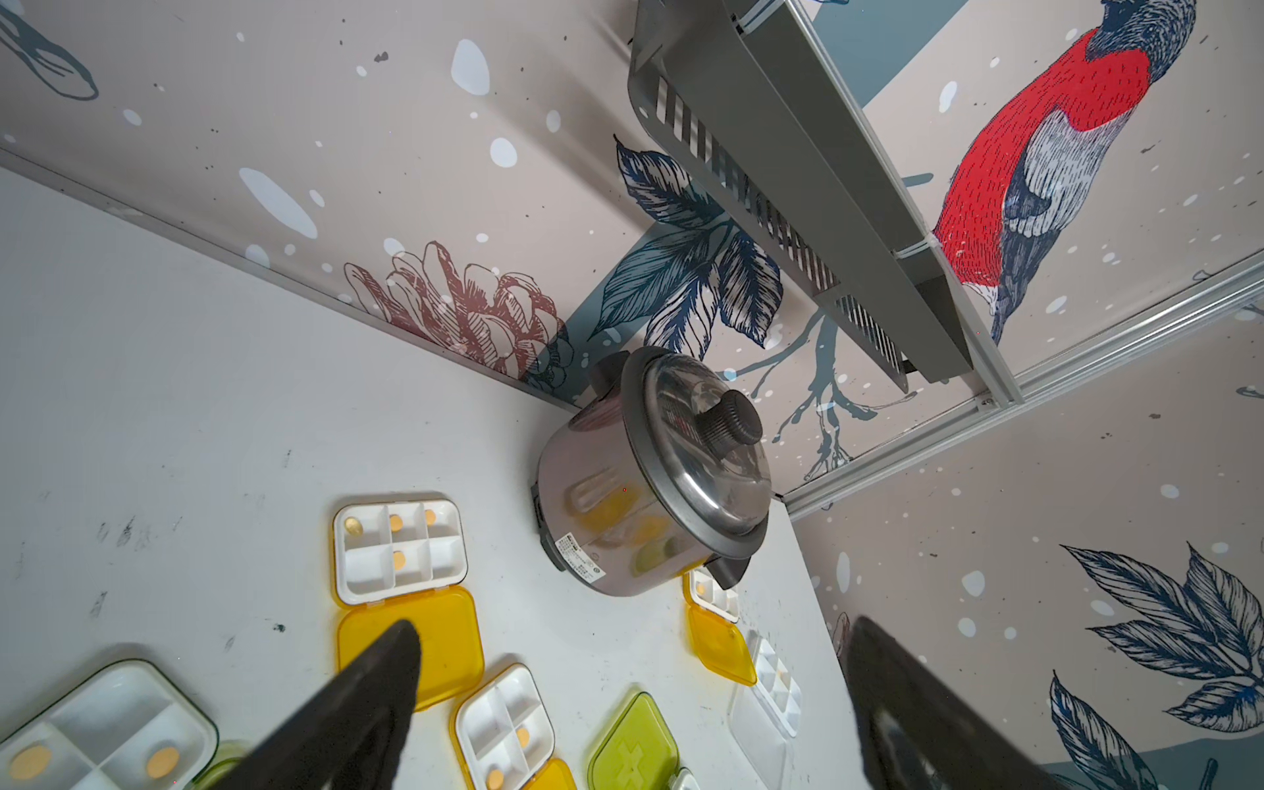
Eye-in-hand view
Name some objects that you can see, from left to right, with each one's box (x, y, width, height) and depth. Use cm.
white compartment tray: [333, 499, 134, 106], 32.6 cm
yellow plastic lid: [337, 586, 148, 125], 34.7 cm
white compartment tray: [454, 664, 101, 126], 32.7 cm
silver rice cooker: [533, 346, 239, 250], 34.2 cm
green plastic lid: [588, 692, 91, 98], 40.7 cm
grey metal wall shelf: [628, 0, 392, 402], 21.7 cm
clear plastic lid: [644, 354, 128, 182], 38.8 cm
yellow plastic lid: [686, 601, 71, 85], 54.1 cm
white compartment tray: [689, 567, 51, 56], 57.0 cm
white compartment tray: [752, 634, 51, 104], 56.1 cm

